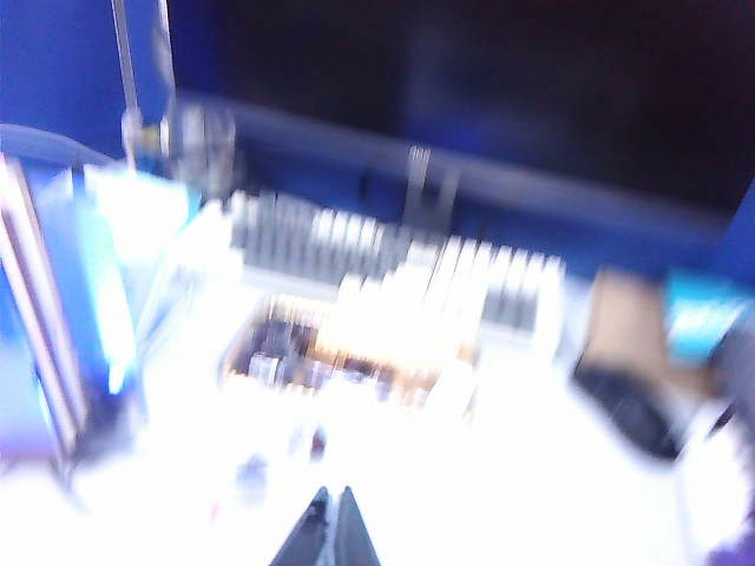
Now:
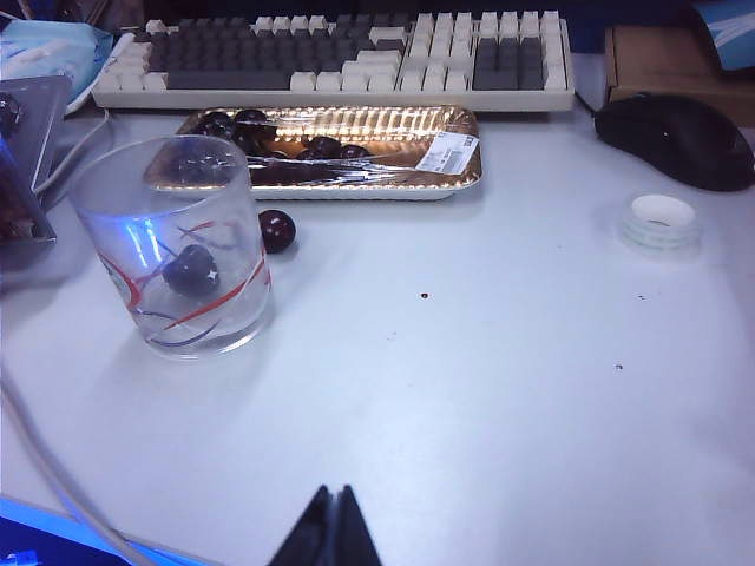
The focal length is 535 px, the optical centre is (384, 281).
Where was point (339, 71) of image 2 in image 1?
[380, 279]
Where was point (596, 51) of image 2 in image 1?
[588, 279]
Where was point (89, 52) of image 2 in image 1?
[183, 214]
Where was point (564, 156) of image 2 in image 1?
[544, 393]
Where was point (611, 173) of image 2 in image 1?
[577, 420]
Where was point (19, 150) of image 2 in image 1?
hidden
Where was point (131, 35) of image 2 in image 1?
[218, 204]
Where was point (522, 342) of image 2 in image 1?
out of view
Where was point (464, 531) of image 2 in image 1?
out of view
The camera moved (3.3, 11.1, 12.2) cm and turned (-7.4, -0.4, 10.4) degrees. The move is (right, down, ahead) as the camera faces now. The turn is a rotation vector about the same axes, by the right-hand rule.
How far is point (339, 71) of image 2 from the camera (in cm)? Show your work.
Match in image 1: (380, 279)
Lens distortion: small
Without the rotation = (380, 279) rotated by (7.4, 0.4, -10.4) degrees = (377, 210)
Disparity in y = 210 − 71 = 139 px
Pixels from centre = 210 − 281 = -71 px
Depth = (focal length × move down − pixels from centre × move ahead) ÷ disparity = (535 × 11.1 − (-71) × 12.2) ÷ 139 = (5938.5 − (-866.2)) ÷ 139 = 6804.7 ÷ 139 = 49.0 cm
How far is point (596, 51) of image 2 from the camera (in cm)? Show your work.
Match in image 1: (588, 279)
Lens distortion: small
Without the rotation = (588, 279) rotated by (7.4, 0.4, -10.4) degrees = (585, 172)
Disparity in y = 172 − 51 = 121 px
Pixels from centre = 172 − 281 = -109 px
Depth = (focal length × move down − pixels from centre × move ahead) ÷ disparity = (535 × 11.1 − (-109) × 12.2) ÷ 121 = (5938.5 − (-1329.8)) ÷ 121 = 7268.3 ÷ 121 = 60.1 cm
